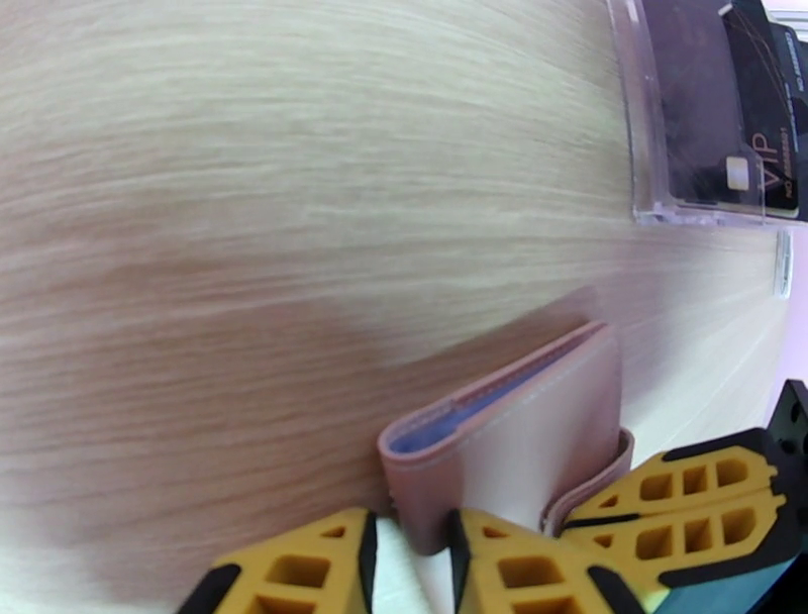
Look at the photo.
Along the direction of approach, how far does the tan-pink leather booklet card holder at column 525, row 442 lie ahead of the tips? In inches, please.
0.5 inches.
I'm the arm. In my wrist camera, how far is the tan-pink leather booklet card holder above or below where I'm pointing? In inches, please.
Up: 0.6 inches.
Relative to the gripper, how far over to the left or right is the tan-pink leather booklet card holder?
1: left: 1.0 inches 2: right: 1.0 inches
2
